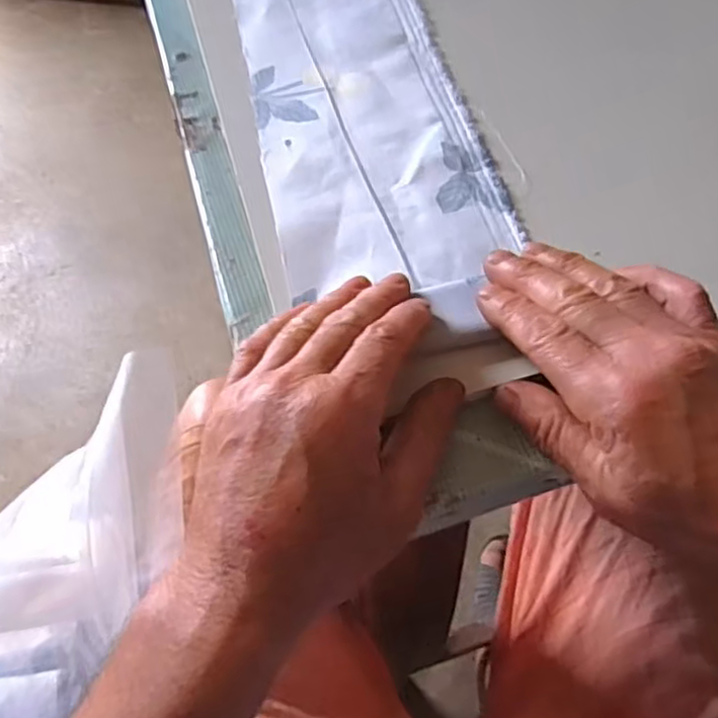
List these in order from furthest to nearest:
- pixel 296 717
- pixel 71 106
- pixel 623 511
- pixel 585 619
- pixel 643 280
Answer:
pixel 71 106 > pixel 585 619 > pixel 296 717 > pixel 643 280 > pixel 623 511

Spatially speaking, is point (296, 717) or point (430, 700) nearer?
point (296, 717)

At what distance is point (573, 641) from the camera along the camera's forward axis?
46.8 cm

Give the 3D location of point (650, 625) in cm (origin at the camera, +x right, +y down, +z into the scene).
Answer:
(17.3, 15.7, 43.8)

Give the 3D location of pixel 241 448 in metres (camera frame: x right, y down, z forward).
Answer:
(-0.044, 0.033, 0.275)

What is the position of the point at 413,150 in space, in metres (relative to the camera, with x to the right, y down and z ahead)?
(0.032, -0.121, 0.414)

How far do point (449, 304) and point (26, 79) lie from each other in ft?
4.994

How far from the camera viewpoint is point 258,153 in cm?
42.1

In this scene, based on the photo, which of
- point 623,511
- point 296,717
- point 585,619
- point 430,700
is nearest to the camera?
point 623,511

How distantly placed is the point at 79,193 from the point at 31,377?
390 millimetres

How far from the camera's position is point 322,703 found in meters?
0.436

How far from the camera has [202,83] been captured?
0.475 metres

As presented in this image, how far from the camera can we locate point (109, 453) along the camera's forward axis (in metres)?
0.487

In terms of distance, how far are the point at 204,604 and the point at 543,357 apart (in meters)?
0.162

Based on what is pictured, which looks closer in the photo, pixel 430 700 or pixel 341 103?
pixel 341 103

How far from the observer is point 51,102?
4.836ft

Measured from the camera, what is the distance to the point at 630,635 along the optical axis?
44.2 cm

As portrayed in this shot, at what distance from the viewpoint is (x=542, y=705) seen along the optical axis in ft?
1.548

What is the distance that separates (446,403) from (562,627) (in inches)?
9.56

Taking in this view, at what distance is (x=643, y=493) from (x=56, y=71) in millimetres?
1608

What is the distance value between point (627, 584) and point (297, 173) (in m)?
0.319

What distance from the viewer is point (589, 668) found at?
0.454 meters

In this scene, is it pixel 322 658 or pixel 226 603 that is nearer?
pixel 226 603
